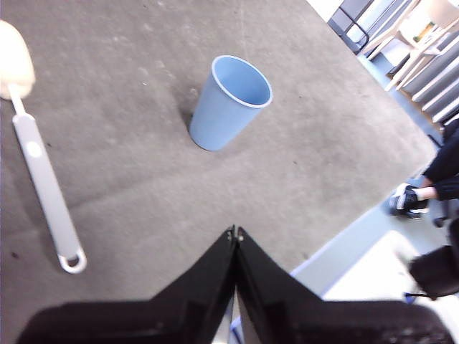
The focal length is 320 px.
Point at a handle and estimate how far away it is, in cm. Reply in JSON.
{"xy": [62, 231], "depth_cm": 29.6}
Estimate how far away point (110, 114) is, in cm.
40.6
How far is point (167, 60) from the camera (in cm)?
51.7
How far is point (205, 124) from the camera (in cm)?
41.4
